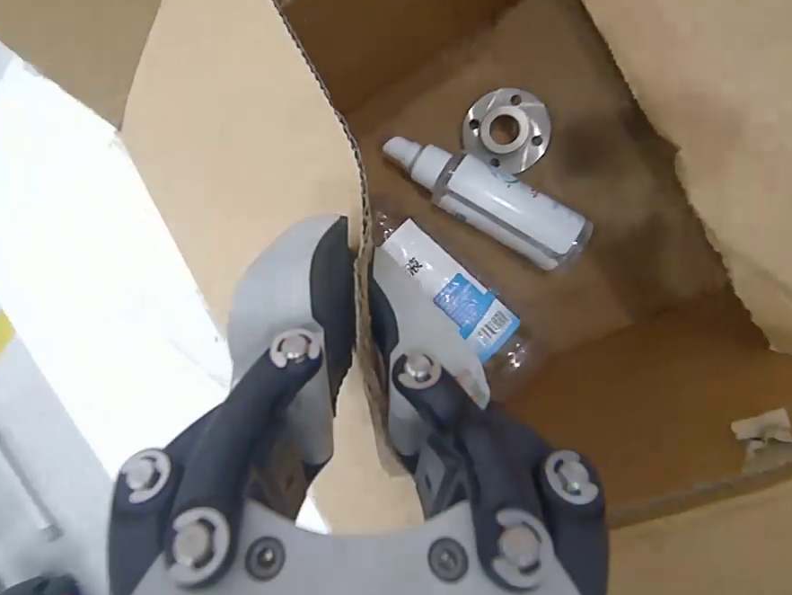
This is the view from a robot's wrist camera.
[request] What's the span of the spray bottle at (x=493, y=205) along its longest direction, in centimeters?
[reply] About 13.9 cm.
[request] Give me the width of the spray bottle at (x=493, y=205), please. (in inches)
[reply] About 1.5 in.
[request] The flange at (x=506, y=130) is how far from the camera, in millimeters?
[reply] About 269 mm.
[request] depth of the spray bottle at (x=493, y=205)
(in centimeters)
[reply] About 26.6 cm.
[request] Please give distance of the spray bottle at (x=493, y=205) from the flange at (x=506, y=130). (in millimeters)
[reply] About 48 mm.
